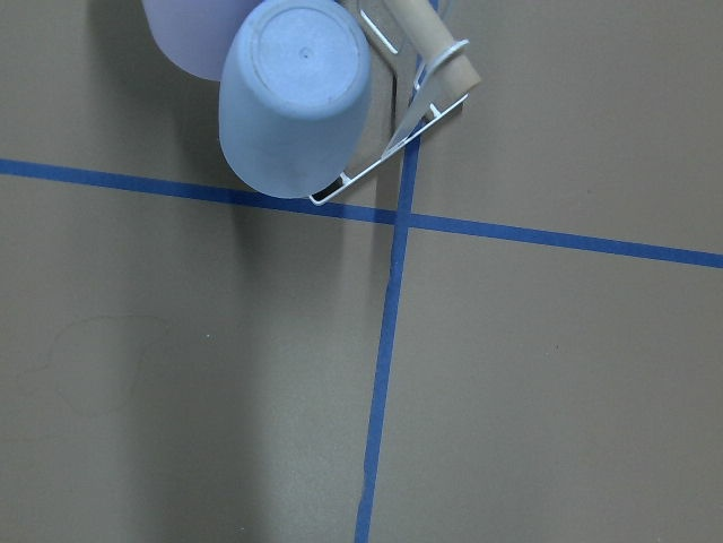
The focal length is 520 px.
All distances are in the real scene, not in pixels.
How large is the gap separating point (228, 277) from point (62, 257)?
11.2 centimetres

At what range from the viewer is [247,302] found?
14.36 inches

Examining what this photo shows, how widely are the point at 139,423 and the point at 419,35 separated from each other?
0.31 m

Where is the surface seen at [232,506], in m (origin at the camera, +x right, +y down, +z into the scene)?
(-0.092, 0.167, 0.369)

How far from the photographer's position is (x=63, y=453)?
1.177 feet

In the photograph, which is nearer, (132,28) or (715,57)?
(132,28)

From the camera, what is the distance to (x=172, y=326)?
1.186 ft

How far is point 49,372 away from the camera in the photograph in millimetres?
356

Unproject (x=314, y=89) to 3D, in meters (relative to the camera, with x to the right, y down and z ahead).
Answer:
(-0.018, -0.071, 0.205)

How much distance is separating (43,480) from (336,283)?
0.24 metres

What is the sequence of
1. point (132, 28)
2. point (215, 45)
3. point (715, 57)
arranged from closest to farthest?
point (215, 45)
point (132, 28)
point (715, 57)

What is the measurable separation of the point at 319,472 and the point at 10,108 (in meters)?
0.33

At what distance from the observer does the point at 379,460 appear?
37.6cm

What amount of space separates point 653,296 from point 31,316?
17.46 inches

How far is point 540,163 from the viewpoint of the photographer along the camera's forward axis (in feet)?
1.24

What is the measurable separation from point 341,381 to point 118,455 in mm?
163

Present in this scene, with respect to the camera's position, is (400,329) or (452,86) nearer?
(452,86)

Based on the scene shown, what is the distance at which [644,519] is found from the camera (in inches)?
15.51

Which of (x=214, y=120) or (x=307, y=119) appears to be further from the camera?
(x=214, y=120)

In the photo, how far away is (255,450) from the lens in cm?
36.9

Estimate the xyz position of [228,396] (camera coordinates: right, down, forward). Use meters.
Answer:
(-0.093, 0.089, 0.366)

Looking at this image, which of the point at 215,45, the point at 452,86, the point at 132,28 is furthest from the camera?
the point at 132,28

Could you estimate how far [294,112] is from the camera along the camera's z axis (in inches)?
8.11
